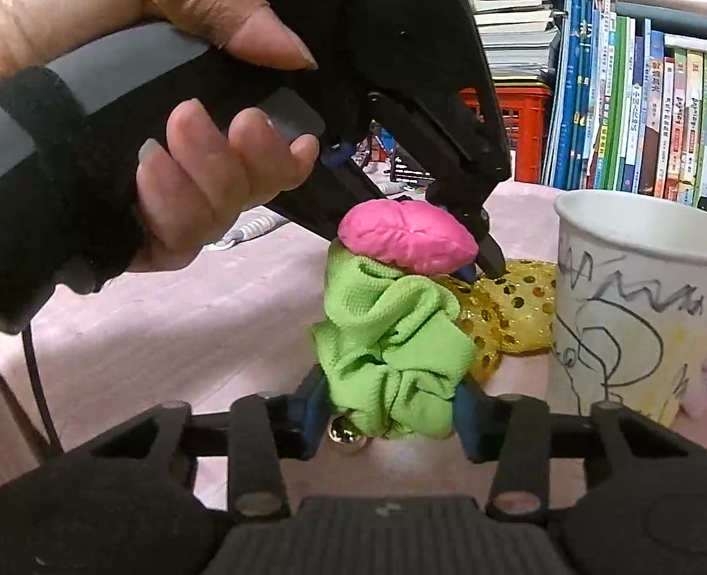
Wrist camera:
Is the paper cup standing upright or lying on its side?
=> Standing upright
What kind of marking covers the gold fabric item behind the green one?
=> Shiny round spots
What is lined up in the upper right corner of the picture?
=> It is a row of books standing on end.
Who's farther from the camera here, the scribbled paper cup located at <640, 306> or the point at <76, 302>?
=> point at <76, 302>
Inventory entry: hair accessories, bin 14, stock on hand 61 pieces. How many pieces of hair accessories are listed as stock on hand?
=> The entry lists 61 pieces on hand.
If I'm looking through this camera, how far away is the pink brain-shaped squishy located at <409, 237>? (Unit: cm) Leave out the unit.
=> 15.1
